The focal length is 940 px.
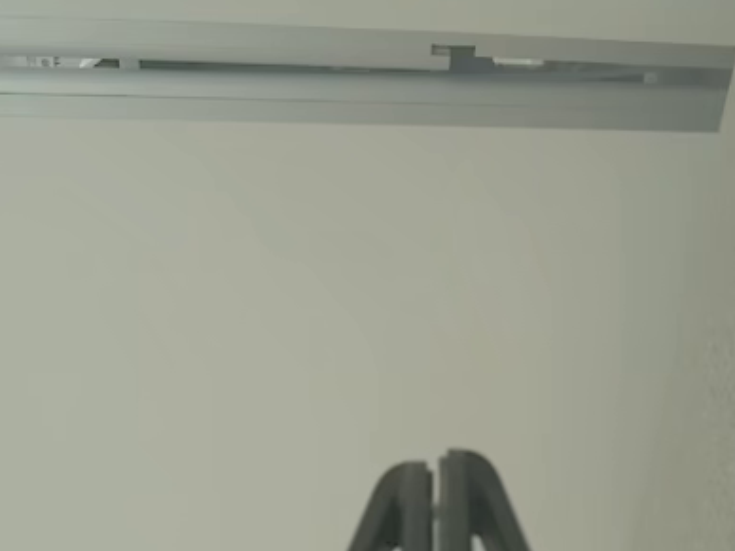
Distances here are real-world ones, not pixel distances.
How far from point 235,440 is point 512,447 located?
0.906 feet

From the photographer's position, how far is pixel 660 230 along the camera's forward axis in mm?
803

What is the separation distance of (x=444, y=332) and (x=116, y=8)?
38.0 centimetres

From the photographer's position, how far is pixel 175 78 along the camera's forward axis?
0.735 metres

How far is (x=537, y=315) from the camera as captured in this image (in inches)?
33.42

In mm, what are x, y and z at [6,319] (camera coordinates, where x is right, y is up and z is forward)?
(-333, -43, 883)

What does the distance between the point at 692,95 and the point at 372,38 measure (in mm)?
247

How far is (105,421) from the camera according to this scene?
36.47 inches

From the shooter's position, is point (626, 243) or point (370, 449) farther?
point (370, 449)

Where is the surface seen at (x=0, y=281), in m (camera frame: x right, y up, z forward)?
(-0.330, -0.008, 0.866)

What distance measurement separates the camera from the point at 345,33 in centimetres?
74.2

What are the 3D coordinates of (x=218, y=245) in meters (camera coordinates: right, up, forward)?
(-0.131, 0.024, 0.842)

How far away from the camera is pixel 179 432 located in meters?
0.929

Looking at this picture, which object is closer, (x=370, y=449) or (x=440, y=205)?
(x=440, y=205)

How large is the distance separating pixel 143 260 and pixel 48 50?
0.192 metres

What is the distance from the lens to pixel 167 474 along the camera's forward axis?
3.117 feet

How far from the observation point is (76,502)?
3.182ft

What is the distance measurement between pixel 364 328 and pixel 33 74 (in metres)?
0.341

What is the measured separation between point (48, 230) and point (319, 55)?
0.295m

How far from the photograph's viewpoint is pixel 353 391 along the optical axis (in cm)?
89.7
